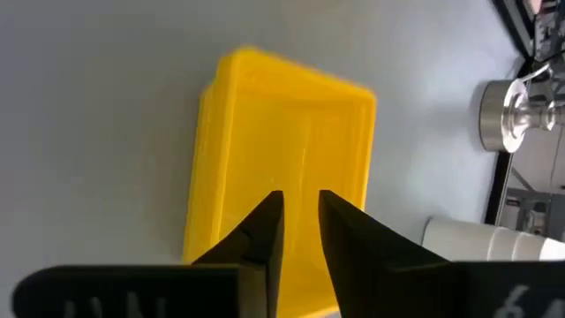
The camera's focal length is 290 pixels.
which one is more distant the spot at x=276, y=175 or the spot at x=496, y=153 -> It's the spot at x=496, y=153.
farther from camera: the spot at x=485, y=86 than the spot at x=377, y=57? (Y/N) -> Y
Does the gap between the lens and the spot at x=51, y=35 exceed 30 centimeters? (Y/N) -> N
